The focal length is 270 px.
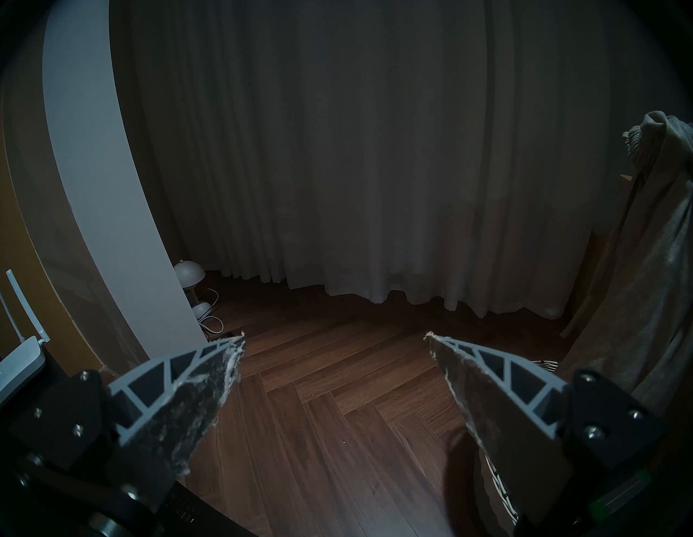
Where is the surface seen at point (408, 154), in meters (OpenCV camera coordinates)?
(0.247, -0.451, 1.028)

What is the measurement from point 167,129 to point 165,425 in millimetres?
1802

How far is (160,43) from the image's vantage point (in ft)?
3.576

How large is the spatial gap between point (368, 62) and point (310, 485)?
4.586ft

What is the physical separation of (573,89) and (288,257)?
4.790 ft

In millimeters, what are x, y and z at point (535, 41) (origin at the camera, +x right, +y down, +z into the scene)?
(649, -774, 694)

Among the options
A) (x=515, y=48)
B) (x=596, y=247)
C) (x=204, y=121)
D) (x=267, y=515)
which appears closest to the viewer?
(x=267, y=515)

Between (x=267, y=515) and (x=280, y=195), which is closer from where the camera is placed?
(x=267, y=515)

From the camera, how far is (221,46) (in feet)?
3.376

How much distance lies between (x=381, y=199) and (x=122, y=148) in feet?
3.011

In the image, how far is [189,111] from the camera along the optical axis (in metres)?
1.230

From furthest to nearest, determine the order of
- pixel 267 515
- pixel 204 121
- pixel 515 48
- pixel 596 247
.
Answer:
pixel 204 121
pixel 596 247
pixel 515 48
pixel 267 515

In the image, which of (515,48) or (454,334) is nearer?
(515,48)

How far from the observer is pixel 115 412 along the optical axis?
0.054m

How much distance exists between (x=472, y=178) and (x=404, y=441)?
95.0cm

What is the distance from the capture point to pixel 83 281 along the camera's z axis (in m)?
0.632

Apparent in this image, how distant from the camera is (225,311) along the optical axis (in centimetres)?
139.6

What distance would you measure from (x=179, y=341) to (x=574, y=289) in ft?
5.329

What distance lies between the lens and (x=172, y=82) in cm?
117.9

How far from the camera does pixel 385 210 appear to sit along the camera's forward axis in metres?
1.161

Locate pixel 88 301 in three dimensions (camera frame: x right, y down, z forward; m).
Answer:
(-0.813, 0.104, 0.696)

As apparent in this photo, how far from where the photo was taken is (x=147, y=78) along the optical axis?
1.213 m

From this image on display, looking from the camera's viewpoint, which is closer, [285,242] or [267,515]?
[267,515]
